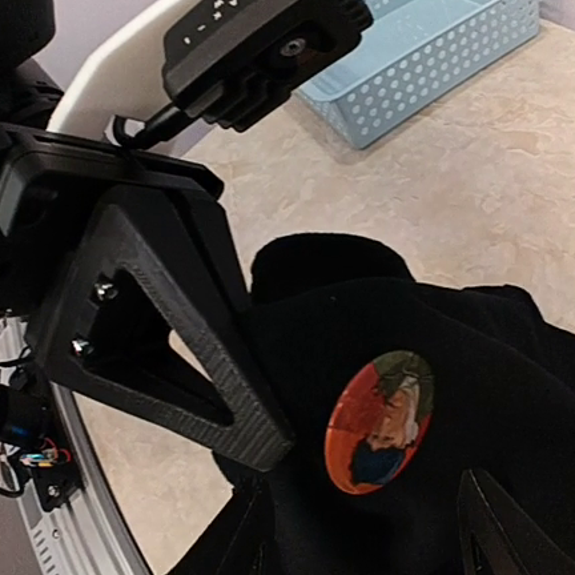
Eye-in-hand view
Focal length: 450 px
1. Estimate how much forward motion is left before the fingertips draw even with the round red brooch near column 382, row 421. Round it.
It's 2 cm.
